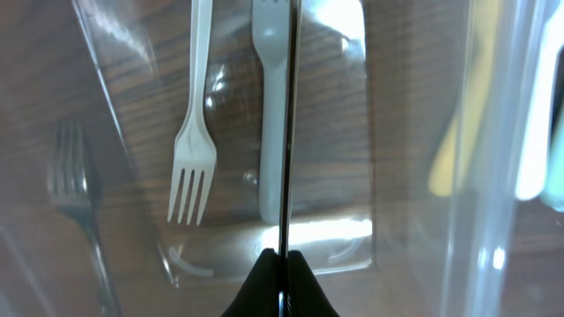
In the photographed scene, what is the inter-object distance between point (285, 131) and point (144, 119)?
0.092 meters

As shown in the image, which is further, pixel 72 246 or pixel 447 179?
pixel 72 246

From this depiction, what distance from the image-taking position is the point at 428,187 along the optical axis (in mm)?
199

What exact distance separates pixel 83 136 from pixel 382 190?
205mm

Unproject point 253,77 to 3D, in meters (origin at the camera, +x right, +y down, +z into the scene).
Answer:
(-0.018, -0.050, 0.174)

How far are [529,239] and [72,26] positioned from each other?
341 mm

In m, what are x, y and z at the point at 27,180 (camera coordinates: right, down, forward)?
(-0.179, 0.015, 0.199)

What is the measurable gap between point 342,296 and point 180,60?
21.4cm

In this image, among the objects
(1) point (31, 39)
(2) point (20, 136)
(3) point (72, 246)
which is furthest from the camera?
(3) point (72, 246)

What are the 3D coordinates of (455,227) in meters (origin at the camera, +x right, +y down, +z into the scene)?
(0.128, 0.051, 0.211)

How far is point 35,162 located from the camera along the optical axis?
0.194 m

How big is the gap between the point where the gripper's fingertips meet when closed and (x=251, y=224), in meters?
0.118

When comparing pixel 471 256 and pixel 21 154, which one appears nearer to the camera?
pixel 21 154

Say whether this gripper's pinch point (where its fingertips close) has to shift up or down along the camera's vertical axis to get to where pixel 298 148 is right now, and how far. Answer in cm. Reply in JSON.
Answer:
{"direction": "up", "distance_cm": 4.1}

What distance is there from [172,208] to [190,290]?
0.077m

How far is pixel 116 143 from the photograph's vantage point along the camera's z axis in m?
0.189

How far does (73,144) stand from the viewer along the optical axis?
18.9cm

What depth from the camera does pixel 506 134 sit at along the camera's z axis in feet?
0.590

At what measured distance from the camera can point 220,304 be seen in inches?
9.37

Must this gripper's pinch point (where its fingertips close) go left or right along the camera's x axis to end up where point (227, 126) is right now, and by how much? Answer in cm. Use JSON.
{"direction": "left", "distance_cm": 3.5}

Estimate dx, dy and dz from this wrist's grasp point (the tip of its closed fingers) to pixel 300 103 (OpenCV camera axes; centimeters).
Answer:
(1.2, -6.9, 8.4)

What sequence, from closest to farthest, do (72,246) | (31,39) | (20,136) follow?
(31,39)
(20,136)
(72,246)

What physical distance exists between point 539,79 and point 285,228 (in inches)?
7.26

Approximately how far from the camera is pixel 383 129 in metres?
0.185

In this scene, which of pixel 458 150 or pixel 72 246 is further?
pixel 72 246

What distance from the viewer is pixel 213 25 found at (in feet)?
0.537

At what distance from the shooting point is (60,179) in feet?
0.651
